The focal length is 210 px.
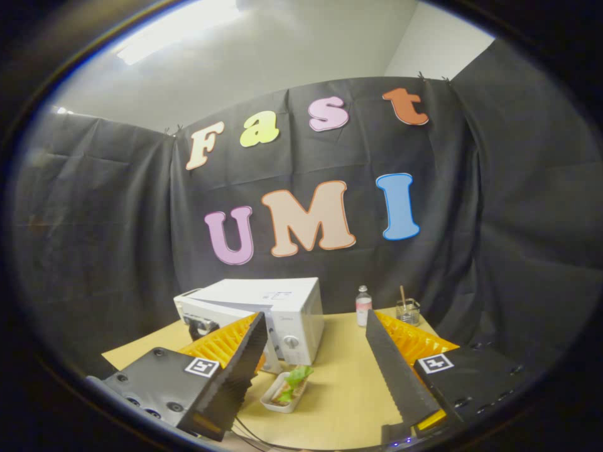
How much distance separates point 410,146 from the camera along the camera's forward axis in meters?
0.739

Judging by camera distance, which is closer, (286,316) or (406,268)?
(286,316)

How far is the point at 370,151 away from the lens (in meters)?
0.790

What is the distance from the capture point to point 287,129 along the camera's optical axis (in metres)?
0.902

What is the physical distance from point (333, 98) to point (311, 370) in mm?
1246

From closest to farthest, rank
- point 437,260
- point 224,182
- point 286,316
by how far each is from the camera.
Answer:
point 286,316 → point 437,260 → point 224,182

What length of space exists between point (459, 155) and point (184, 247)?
1547 mm

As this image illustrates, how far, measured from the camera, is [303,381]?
0.322 m

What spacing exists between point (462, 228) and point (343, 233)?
540 millimetres

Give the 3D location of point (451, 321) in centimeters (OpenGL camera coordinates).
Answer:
(72.1, -52.8, -66.9)

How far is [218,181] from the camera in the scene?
3.286 feet

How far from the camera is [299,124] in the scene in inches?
34.98

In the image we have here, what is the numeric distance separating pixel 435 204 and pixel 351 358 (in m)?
0.738

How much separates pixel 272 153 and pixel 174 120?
43.37 inches

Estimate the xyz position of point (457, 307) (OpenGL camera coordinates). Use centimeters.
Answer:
(73.2, -44.1, -66.7)

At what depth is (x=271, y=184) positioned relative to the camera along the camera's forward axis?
909 millimetres

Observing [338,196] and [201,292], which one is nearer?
[201,292]

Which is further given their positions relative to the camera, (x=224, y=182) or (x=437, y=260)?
(x=224, y=182)

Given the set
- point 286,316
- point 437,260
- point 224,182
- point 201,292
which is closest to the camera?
point 286,316

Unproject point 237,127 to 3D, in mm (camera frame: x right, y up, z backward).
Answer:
(-376, 643, -993)

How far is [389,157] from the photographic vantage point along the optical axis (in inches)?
30.19

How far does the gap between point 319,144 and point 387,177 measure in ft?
1.148

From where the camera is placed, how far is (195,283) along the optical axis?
1042 millimetres
